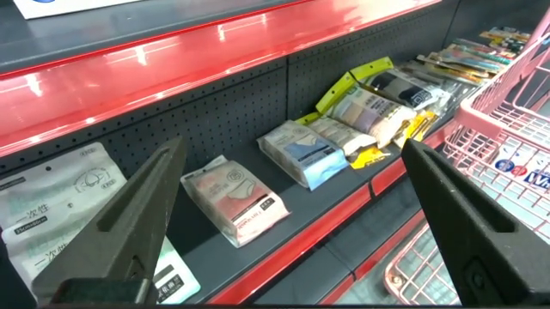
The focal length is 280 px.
How far apart, point to point, are the bags at [236, 202] and the spot at [198, 154] (millimeters)? 193
What's the camera depth reading for the spot at [411, 56] (millimeters)? 959
Quick one: depth of the bags at [236, 202] (millimeters)? 522
